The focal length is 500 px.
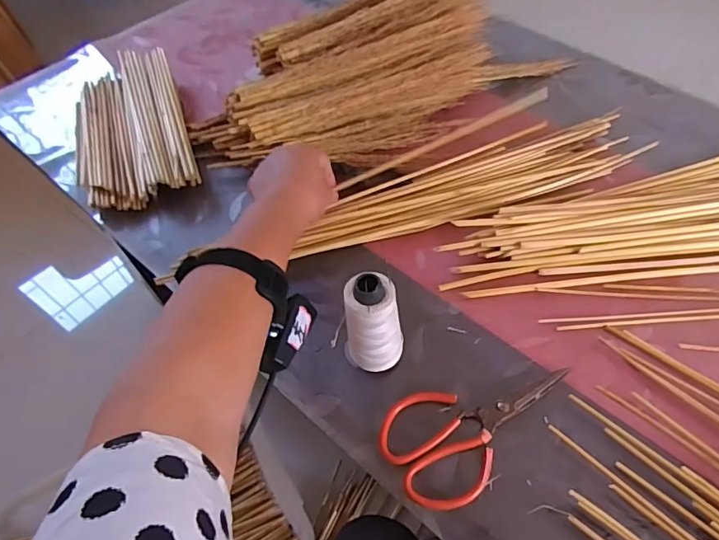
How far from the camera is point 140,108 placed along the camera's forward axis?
0.72 m

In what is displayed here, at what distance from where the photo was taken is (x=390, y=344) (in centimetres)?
45.0

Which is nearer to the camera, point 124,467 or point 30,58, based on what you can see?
point 124,467

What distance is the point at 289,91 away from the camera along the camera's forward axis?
26.01 inches

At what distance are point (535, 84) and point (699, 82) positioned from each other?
1567mm

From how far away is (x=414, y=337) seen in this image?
50.3cm

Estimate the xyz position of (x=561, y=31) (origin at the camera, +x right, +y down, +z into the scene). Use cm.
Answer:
(90.2, -103.8, 226.2)

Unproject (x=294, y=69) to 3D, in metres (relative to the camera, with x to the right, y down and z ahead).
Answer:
(-0.076, -0.244, 0.662)

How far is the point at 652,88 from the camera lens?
2.326ft

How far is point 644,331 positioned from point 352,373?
11.69 inches

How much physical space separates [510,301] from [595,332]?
90 millimetres

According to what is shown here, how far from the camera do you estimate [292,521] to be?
0.79 m

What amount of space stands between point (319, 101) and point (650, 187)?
418 mm

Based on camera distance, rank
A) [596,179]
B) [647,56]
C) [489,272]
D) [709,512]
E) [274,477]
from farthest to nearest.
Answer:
[647,56] → [274,477] → [596,179] → [489,272] → [709,512]

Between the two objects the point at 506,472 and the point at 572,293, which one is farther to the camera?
the point at 572,293

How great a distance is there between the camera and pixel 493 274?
534 millimetres

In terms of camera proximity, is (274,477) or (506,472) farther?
(274,477)

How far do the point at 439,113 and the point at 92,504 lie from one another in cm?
63.7

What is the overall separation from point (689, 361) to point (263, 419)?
61.0cm

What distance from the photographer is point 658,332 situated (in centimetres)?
47.7

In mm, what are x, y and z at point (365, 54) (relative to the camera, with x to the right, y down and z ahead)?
(12, -265, 660)

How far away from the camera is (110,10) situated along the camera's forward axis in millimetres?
1985

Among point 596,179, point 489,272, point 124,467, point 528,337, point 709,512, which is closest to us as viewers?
point 124,467
